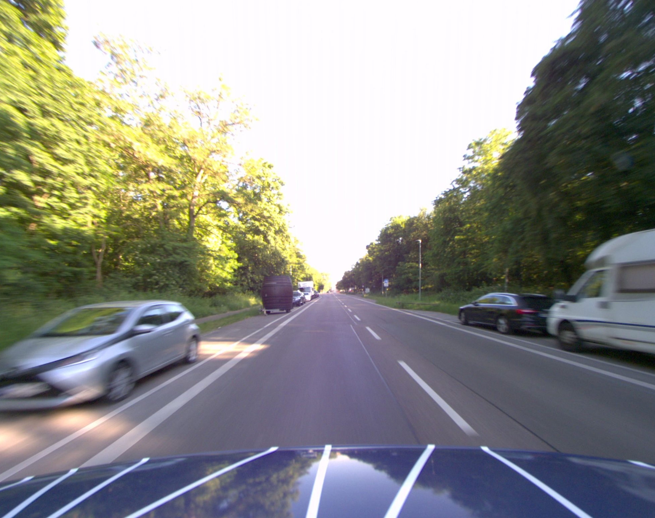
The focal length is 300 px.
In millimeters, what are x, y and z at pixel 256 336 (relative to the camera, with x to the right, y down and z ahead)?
(-2683, 2918, 11147)

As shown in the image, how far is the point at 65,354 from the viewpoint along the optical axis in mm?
4067

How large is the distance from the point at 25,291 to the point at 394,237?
173ft

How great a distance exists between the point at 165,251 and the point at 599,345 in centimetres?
2448

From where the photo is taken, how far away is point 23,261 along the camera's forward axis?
1144 cm

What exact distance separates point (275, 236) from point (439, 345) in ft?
123

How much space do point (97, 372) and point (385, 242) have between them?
58847mm

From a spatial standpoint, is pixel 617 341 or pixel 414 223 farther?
pixel 414 223

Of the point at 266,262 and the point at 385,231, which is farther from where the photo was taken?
the point at 385,231

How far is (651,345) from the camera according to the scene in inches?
210

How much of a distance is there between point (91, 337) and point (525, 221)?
19136 mm

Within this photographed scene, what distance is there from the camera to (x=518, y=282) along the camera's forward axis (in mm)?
24228

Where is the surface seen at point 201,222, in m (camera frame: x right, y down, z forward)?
(-12.22, -3.44, 30.17)

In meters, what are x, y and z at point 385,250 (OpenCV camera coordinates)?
(11.28, -1.36, 59.76)

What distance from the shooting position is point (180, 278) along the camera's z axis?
23159mm

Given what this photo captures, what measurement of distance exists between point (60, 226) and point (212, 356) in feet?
48.5

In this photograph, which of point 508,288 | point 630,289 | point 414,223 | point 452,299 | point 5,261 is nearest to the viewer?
point 630,289

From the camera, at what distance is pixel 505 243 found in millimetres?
20836

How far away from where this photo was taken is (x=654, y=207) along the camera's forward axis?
11497 millimetres

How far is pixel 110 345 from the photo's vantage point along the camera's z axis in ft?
14.4

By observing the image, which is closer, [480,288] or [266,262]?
[480,288]

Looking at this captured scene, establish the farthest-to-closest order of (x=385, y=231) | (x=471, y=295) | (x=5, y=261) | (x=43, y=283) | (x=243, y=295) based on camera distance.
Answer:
(x=385, y=231) > (x=243, y=295) > (x=471, y=295) > (x=43, y=283) > (x=5, y=261)

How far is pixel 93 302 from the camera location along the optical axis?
13.9 m
